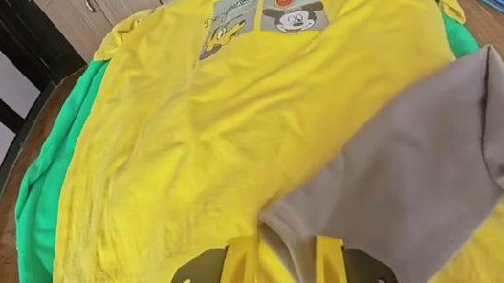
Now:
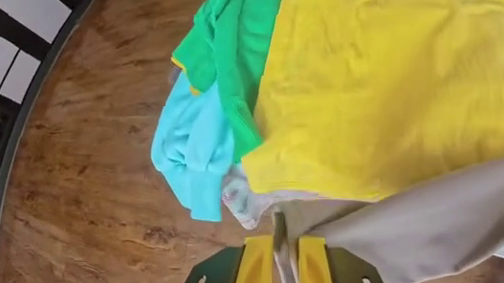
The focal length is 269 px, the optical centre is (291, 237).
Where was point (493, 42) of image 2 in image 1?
[246, 164]
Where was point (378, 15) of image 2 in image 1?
[121, 185]
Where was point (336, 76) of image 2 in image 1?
[92, 271]
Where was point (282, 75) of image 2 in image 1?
[64, 271]
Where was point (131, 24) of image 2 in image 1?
hidden
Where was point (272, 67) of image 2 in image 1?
[58, 263]
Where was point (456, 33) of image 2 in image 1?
[192, 178]
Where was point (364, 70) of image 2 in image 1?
[111, 259]
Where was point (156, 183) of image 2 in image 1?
out of view
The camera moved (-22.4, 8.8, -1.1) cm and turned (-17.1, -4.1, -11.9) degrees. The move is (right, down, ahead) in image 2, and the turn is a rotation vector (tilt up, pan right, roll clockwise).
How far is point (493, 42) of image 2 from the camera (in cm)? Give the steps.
In image 1: (246, 164)
Lens distortion: too large to triangulate
Estimated depth ≈ 20.1 cm
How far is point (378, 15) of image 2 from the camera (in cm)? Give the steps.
In image 1: (121, 185)
Lens distortion: too large to triangulate
Estimated depth ≈ 22.6 cm
